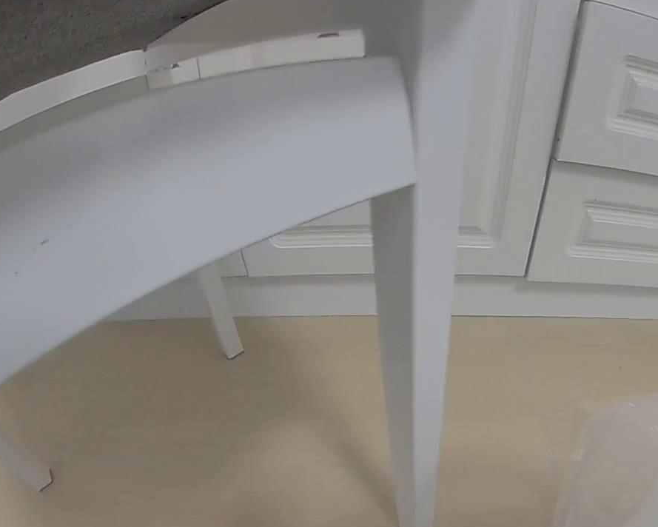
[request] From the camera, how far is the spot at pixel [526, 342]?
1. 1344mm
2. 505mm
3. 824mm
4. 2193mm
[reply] 2
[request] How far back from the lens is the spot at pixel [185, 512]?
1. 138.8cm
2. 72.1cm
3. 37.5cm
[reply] 3
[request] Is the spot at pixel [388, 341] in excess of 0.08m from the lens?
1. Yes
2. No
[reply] 1
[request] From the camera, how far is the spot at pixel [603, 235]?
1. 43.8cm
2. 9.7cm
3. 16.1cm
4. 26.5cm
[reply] 1
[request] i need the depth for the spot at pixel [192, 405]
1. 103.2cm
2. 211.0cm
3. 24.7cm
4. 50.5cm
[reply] 4
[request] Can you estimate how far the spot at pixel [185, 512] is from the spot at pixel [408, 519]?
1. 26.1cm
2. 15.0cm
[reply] 1
